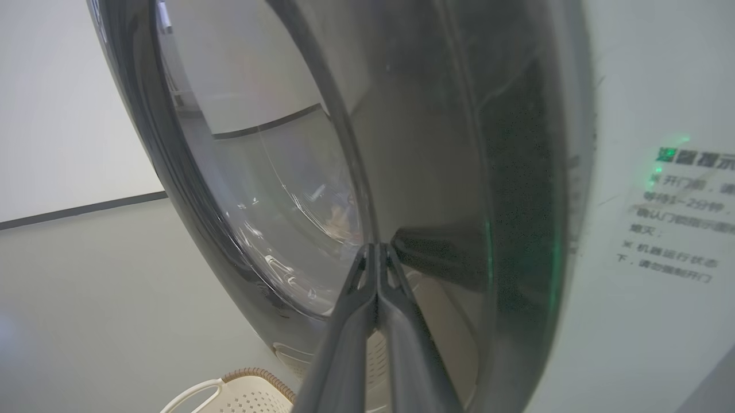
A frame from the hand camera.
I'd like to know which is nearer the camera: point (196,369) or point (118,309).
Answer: point (196,369)
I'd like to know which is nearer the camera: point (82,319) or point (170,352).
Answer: point (170,352)
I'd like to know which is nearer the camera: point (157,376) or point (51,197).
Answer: point (157,376)
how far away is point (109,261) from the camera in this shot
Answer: 92.9 cm
